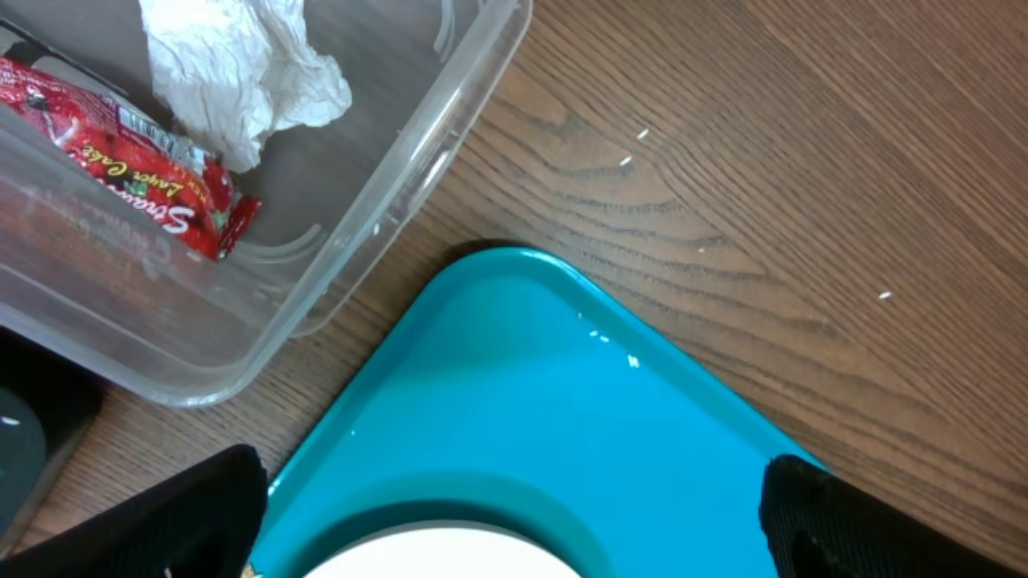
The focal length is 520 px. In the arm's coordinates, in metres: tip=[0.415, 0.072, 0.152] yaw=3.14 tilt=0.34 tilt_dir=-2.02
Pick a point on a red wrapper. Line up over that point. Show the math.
Red wrapper: pixel (148, 162)
Going straight down, the gripper lands at: (463, 314)
Offset right in the image ≈ -0.117 m
Offset up in the image ≈ 0.065 m
Image right, in the arm's axes = (cos(yaw), sin(yaw)) = (cos(3.14), sin(3.14)) = (-1.000, 0.002)
Image up, in the arm's axes = (-sin(yaw), cos(yaw)) = (-0.002, -1.000)
Move = offset right × image right + offset up × image up = -0.117 × (-1.000, 0.002) + 0.065 × (-0.002, -1.000) = (0.117, -0.065) m
New position = tip + move = (0.415, 0.072) + (0.117, -0.065) = (0.532, 0.007) m
Length of the move = √(0.117² + (-0.065)²) = 0.134 m
Already lined up (within 0.02 m)? 0.134 ≥ 0.02, so no
